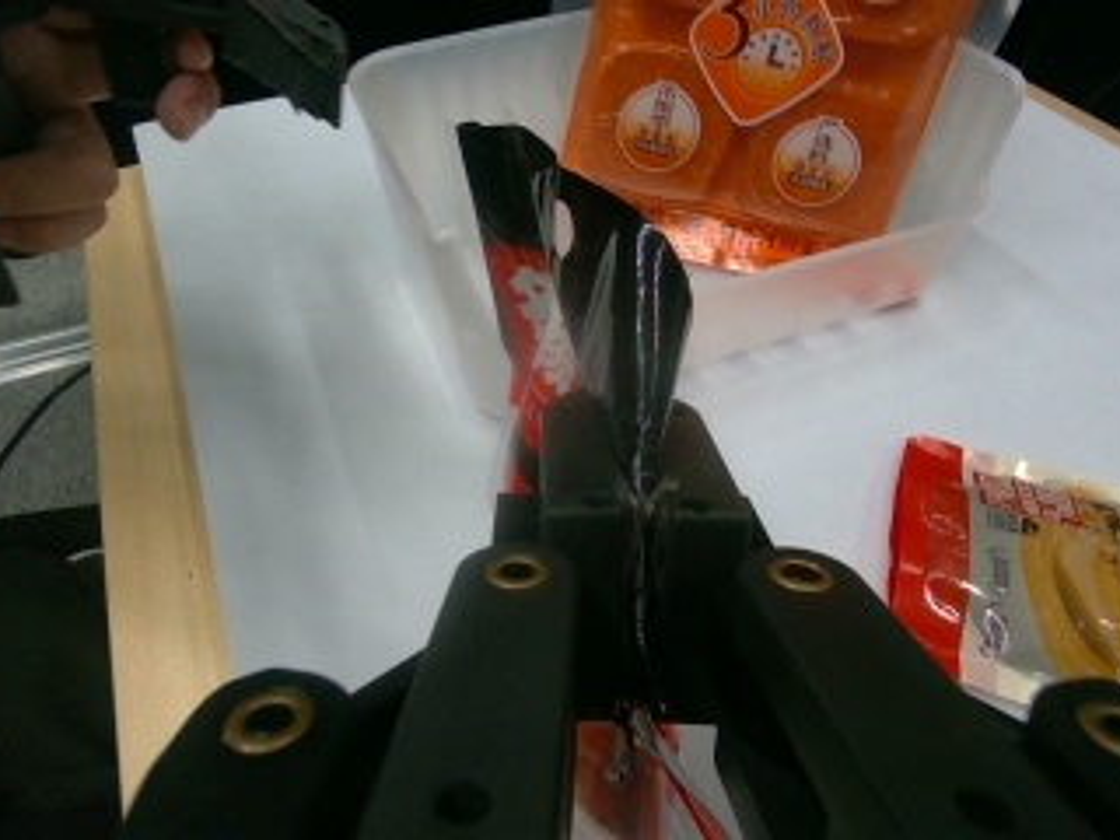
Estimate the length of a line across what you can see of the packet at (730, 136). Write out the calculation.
True span ≈ 14.8 cm
Opposite edges: (568, 136), (922, 136)
Span in pixels = 922 − 568 = 354 px
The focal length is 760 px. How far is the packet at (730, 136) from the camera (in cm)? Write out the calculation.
Depth = focal length × true span ÷ span in pixels = 760 × 14.8 ÷ 354 = 31.8 cm
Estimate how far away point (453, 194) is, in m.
0.360
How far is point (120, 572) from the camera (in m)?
0.280
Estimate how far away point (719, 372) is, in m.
0.313
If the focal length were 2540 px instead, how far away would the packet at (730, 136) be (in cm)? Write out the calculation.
Depth = focal length × true span ÷ span in pixels = 2540 × 14.8 ÷ 354 = 106.2 cm
